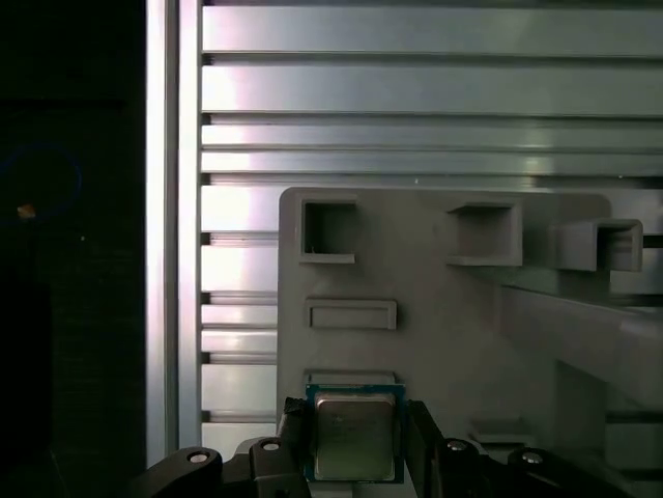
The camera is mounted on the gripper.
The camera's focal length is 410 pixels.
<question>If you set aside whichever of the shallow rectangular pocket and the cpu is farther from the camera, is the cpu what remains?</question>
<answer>yes</answer>
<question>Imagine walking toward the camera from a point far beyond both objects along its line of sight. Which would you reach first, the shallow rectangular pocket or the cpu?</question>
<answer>the shallow rectangular pocket</answer>
